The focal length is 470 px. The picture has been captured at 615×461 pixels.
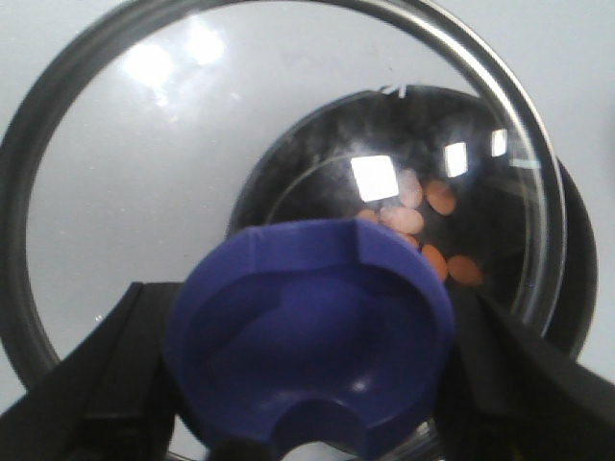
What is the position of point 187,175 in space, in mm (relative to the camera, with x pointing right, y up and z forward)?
(-77, 22, 302)

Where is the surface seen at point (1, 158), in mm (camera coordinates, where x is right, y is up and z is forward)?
(-86, 14, 134)

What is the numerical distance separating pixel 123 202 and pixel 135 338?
0.23 m

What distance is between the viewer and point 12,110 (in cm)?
29.9

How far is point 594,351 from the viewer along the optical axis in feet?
1.01

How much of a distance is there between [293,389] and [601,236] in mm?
304

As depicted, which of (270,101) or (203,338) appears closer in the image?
(203,338)

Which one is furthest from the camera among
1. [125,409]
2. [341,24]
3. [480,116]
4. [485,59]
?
[341,24]

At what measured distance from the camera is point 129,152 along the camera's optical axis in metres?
0.30

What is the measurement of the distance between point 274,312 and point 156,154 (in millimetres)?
240

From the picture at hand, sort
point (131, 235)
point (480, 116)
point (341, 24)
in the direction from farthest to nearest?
point (341, 24)
point (131, 235)
point (480, 116)

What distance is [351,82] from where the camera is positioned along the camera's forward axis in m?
0.31

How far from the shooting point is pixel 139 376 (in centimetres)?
7.8

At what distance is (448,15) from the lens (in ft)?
0.49

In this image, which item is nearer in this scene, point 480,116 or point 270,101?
point 480,116

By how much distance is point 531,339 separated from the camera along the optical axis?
0.275 feet

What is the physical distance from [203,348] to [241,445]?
0.02 metres

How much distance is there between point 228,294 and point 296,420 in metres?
0.03

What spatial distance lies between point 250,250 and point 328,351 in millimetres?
26

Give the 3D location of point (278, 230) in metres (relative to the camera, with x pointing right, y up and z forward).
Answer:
(-0.005, -0.004, 0.078)

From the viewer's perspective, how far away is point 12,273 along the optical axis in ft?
0.46

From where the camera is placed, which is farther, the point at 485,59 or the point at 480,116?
the point at 480,116

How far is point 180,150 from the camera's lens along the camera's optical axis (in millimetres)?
303
